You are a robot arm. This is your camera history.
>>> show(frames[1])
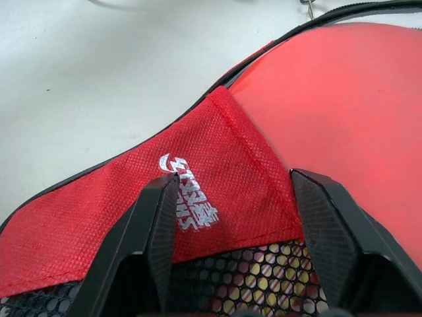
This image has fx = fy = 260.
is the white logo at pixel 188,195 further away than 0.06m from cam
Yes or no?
yes

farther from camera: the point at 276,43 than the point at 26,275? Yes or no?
yes

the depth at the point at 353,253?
0.062m

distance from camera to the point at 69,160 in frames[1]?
0.139m

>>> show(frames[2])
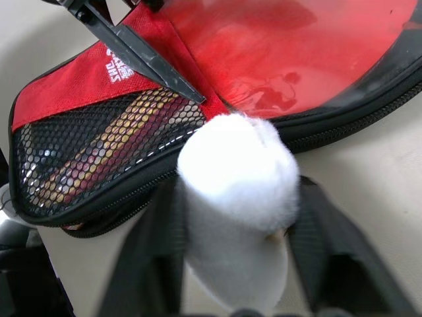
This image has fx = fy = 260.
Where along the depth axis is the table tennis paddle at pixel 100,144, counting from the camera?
0.140m

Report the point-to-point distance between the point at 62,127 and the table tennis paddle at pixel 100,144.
0.033m

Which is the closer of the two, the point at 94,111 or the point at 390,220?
the point at 390,220

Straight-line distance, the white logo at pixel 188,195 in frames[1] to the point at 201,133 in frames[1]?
0.028m

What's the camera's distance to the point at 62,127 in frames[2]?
0.153m

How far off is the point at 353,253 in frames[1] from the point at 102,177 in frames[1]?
0.097m

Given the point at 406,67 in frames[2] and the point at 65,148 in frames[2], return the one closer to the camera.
the point at 406,67 in frames[2]

